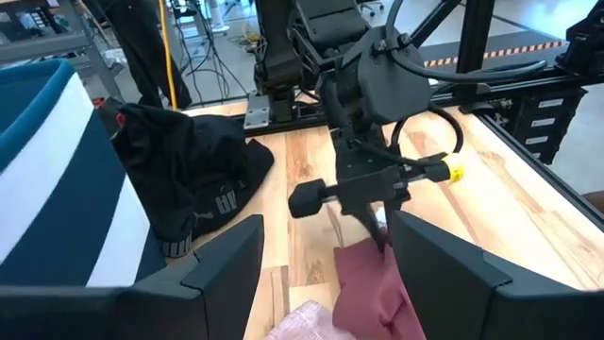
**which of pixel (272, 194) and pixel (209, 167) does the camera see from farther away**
pixel (272, 194)

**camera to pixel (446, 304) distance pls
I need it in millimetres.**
about 73 millimeters

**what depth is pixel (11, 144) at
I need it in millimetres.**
about 147 millimeters

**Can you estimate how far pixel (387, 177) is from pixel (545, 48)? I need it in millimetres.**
about 3133 millimeters

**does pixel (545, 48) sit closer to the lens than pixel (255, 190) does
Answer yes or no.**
no

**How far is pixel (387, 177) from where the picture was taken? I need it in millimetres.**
about 270 millimeters

